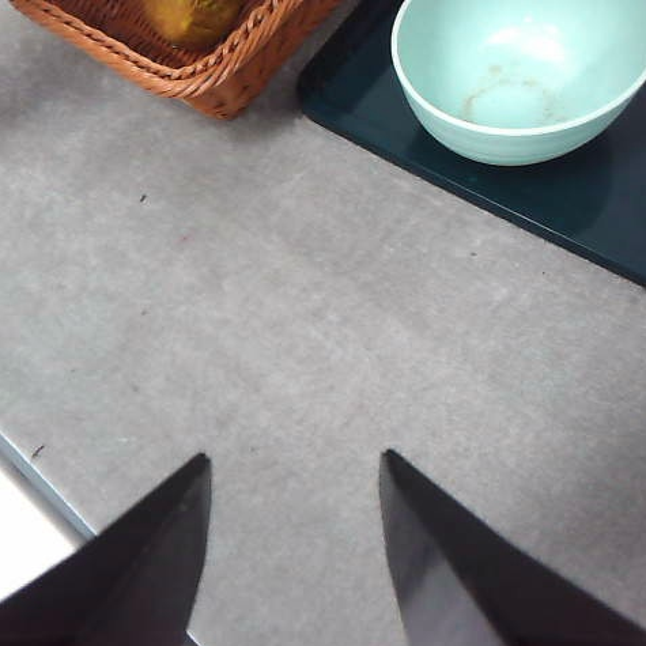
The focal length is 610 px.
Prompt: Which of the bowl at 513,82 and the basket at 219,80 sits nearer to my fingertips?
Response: basket

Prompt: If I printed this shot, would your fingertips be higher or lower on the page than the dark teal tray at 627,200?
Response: Lower

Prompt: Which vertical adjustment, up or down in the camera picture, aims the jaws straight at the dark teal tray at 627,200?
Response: up

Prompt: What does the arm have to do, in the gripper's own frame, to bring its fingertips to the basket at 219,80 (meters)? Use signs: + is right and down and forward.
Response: [-0.04, -0.07, 0.24]

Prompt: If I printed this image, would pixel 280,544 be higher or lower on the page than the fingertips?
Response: Lower

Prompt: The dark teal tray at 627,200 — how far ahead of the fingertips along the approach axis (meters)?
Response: 0.20

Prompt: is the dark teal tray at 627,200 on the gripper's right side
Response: Yes

